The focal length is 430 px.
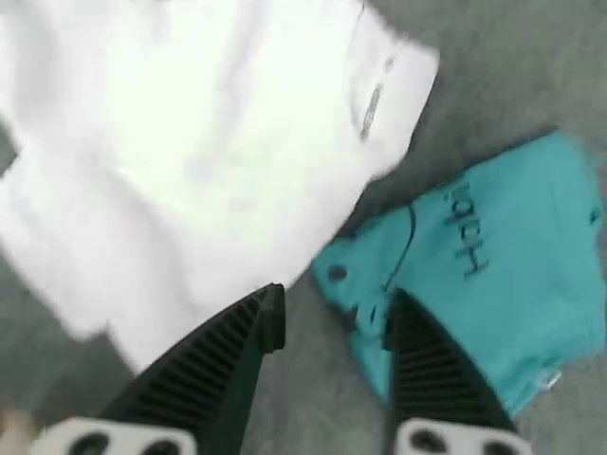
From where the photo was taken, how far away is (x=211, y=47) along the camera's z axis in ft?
0.684

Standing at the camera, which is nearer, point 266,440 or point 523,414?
point 266,440

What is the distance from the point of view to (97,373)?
220mm

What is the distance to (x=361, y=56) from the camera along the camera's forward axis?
0.229m

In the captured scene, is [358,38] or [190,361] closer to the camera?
[190,361]

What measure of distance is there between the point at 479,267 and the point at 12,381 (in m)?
0.254

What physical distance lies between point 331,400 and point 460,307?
9.6 cm

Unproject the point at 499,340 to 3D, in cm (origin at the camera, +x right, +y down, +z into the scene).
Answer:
(11.2, 6.8, 25.7)

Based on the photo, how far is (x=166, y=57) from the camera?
0.204 meters

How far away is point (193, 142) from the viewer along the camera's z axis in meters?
0.214

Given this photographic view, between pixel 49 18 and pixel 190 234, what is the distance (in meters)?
0.115

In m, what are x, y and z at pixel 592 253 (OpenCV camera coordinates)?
(0.170, 0.015, 0.261)

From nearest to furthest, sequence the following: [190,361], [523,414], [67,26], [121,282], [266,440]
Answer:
[190,361], [67,26], [121,282], [266,440], [523,414]

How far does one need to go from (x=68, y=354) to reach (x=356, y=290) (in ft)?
0.493

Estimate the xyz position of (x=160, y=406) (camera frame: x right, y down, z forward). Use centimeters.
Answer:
(-2.9, 3.4, 8.2)

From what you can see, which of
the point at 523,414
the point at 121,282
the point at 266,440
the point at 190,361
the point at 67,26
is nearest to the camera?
the point at 190,361

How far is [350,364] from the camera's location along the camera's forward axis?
0.261 metres

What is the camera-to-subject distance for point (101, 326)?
0.714 ft

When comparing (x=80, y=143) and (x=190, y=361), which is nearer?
(x=190, y=361)

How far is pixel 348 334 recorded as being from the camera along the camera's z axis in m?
0.244

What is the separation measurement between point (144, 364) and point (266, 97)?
15.4 cm

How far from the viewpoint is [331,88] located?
228 millimetres

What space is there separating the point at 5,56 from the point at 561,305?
1.055ft
